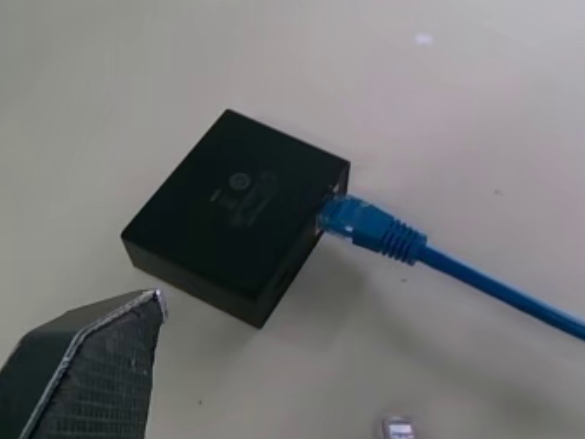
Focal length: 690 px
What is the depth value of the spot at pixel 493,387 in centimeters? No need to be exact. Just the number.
17

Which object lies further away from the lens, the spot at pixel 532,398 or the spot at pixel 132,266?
spot at pixel 132,266

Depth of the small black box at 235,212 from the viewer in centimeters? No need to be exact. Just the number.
19

